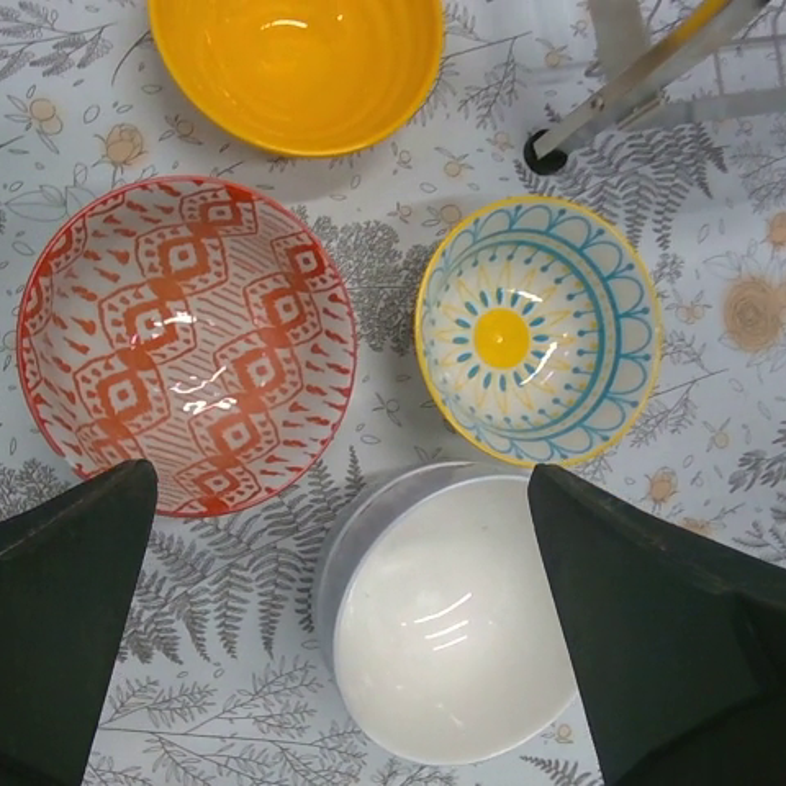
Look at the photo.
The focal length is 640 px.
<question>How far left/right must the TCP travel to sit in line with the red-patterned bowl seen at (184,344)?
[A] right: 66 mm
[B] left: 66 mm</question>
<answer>[B] left: 66 mm</answer>
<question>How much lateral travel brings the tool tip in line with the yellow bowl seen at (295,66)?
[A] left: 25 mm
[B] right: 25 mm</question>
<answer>[A] left: 25 mm</answer>
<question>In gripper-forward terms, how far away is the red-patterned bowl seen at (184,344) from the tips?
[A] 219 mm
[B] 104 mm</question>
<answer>[B] 104 mm</answer>
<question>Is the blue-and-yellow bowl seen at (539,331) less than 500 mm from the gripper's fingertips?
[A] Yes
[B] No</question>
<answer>[A] Yes</answer>
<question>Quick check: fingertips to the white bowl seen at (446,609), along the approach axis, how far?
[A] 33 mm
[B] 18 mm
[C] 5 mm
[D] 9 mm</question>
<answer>[A] 33 mm</answer>
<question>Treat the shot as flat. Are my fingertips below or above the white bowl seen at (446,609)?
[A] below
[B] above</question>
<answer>[B] above</answer>
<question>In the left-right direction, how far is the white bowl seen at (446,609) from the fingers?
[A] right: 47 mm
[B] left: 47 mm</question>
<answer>[A] right: 47 mm</answer>
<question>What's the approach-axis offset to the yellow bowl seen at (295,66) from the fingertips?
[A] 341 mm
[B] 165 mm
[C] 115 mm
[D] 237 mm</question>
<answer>[D] 237 mm</answer>
